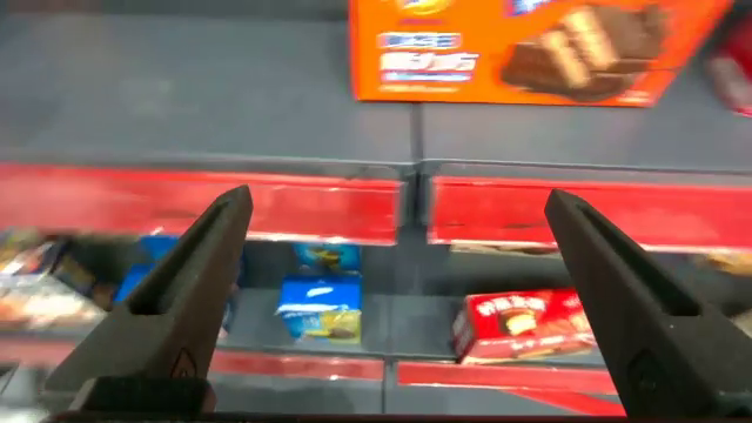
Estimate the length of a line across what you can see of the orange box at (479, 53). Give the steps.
Physical size ≈ 18.1 cm
Opposite edges: (351, 53), (691, 53)
Size in the image = 691 - 351 = 340 px
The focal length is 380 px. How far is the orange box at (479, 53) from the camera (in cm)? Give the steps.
Distance from the camera = focal length * physical size / size in the image = 380 * 18.1 / 340 = 20.2 cm
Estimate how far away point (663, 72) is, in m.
0.212
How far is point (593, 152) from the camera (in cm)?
21.3
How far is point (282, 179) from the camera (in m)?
0.211
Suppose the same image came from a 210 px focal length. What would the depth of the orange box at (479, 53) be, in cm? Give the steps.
Distance from the camera = focal length * physical size / size in the image = 210 * 18.1 / 340 = 11.2 cm
